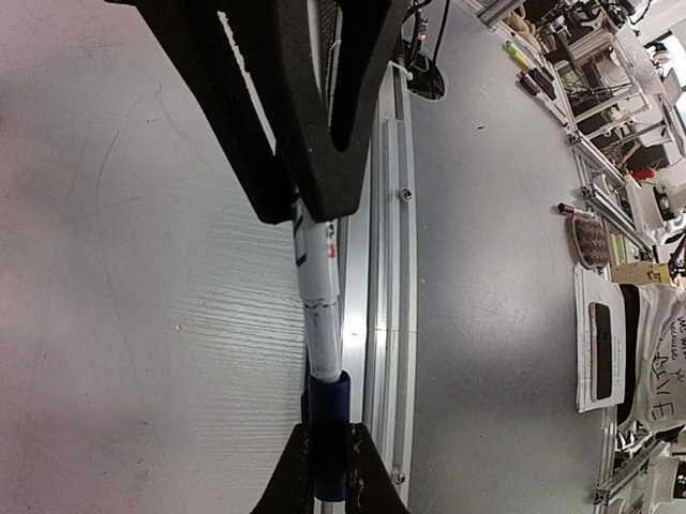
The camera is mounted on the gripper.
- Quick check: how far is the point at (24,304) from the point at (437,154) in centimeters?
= 39.2
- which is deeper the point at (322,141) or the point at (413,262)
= point at (413,262)
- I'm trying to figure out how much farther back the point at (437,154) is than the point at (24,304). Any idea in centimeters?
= 19.7
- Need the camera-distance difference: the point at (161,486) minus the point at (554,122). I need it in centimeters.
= -40.1
